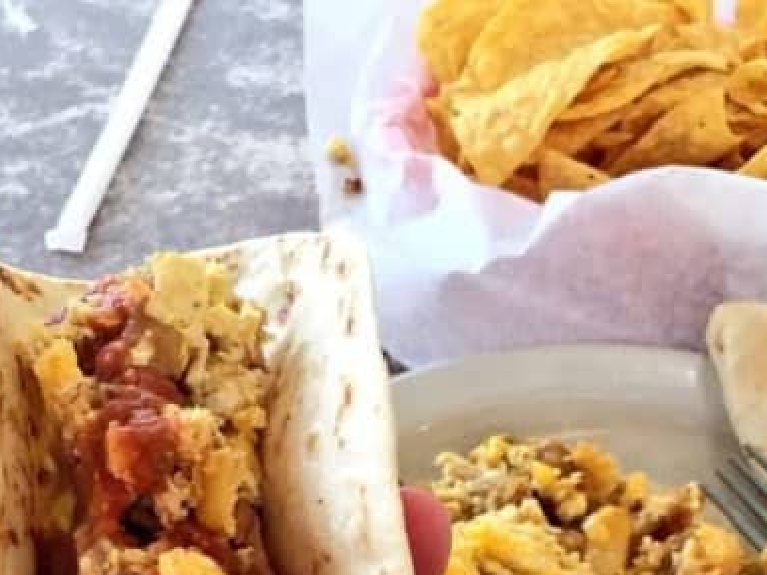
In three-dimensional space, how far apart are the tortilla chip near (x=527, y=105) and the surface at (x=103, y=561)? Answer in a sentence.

The distance separating the tortilla chip near (x=527, y=105) and the surface at (x=103, y=561) is roughly 244 mm.

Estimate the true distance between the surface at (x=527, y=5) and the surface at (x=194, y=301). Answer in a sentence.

The distance of the surface at (x=527, y=5) from the surface at (x=194, y=301) is about 228 mm.

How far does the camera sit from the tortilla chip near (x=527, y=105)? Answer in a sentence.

The tortilla chip near (x=527, y=105) is at a depth of 652 mm.

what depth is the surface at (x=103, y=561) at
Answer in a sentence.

The surface at (x=103, y=561) sits 457 mm from the camera.

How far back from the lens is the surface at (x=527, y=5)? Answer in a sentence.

The estimated depth of the surface at (x=527, y=5) from the camera is 682 mm.

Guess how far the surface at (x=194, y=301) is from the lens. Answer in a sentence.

The surface at (x=194, y=301) is at a depth of 492 mm.

